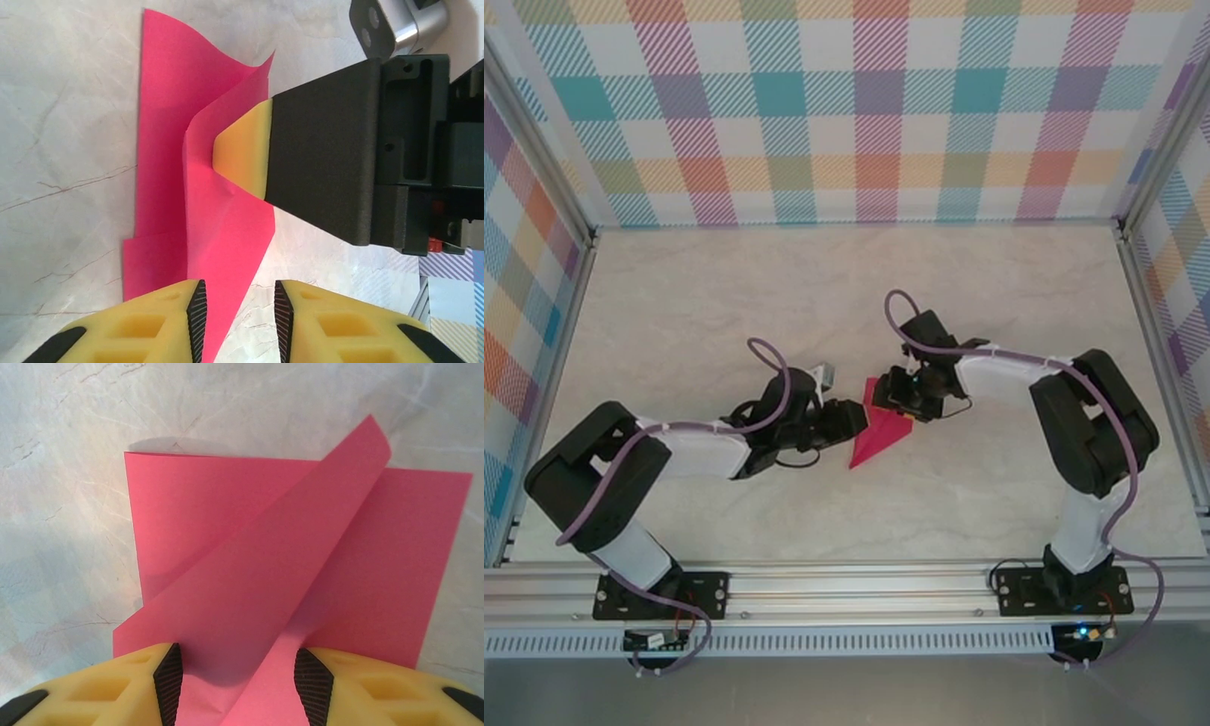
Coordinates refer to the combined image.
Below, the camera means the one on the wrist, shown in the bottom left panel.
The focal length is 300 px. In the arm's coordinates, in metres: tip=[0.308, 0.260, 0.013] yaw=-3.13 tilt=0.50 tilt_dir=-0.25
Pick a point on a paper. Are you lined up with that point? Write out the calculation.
Paper: pixel (303, 559)
Where the gripper would land: (243, 657)
Gap right in the image ≈ 0.016 m
Gap up in the image ≈ 0.035 m
Image right, in the arm's axes = (cos(yaw), sin(yaw)) = (cos(-3.13), sin(-3.13)) = (-1.000, -0.012)
Image up, in the arm's axes = (-sin(yaw), cos(yaw)) = (0.012, -1.000)
Move = gap right · image right + gap up · image up = 0.016 · (-1.000, -0.012) + 0.035 · (0.012, -1.000) = (-0.016, -0.035) m
Target = tip + move = (0.308, 0.260) + (-0.016, -0.035) = (0.292, 0.225) m
Distance to move = √((-0.016)² + (-0.035)²) = 0.038 m
Lined up (within 0.02 m)? 0.038 ≥ 0.02, so no
